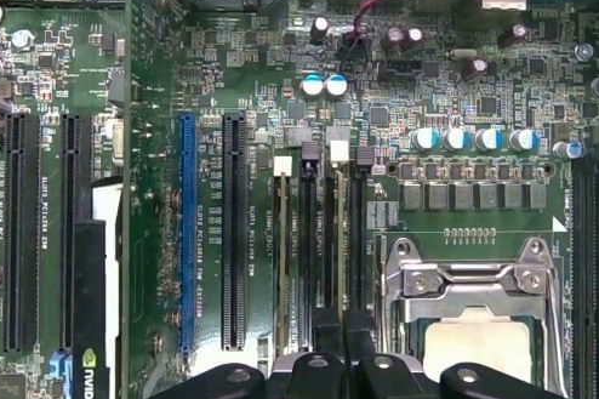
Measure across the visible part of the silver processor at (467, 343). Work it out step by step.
Real size ≈ 4.2 cm
Edges: (425, 343), (529, 345)
Size in pixels = sqrt((529 - 425)^2 + (345 - 343)^2) = 104 px
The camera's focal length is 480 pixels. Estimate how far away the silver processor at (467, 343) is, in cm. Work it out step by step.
Distance = focal length * real size / size in pixels = 480 * 4.2 / 104 = 19.4 cm
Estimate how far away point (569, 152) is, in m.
0.192
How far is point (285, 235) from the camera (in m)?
0.186
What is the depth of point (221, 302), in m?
0.188
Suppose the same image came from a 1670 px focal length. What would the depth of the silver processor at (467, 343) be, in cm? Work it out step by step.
Distance = focal length * real size / size in pixels = 1670 * 4.2 / 104 = 67.4 cm
